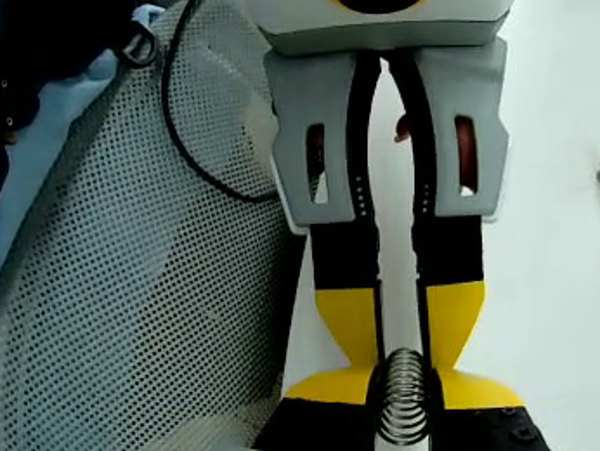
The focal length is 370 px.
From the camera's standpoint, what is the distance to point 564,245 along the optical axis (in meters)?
0.198

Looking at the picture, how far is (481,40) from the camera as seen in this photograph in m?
0.095

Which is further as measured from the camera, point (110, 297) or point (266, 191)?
point (266, 191)

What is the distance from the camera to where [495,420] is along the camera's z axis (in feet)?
0.231

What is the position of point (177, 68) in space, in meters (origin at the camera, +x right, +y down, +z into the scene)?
(-0.089, -0.102, 0.227)

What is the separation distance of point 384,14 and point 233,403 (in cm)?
23.3

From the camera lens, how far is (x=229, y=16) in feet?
0.800

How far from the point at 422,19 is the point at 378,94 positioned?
0.234 meters

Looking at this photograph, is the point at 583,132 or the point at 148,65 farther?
the point at 583,132

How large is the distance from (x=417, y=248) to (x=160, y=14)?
0.764 ft

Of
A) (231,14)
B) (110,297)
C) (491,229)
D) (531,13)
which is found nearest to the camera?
(110,297)

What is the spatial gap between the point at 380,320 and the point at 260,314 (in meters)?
0.151

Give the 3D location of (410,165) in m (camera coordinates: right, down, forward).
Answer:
(0.081, -0.044, 0.261)

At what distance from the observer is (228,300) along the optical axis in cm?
24.4

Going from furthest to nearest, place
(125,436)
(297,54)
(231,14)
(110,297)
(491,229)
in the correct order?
1. (231,14)
2. (491,229)
3. (110,297)
4. (125,436)
5. (297,54)

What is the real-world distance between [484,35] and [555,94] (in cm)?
24.5

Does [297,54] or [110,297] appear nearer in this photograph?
[297,54]

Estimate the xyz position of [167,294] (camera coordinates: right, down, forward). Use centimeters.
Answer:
(-8.4, 4.3, 21.7)

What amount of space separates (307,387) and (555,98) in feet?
1.036

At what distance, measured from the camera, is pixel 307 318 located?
0.752 feet

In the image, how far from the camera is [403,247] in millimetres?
233

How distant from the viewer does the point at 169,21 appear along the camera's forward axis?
0.217 meters

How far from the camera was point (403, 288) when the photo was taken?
0.221 m
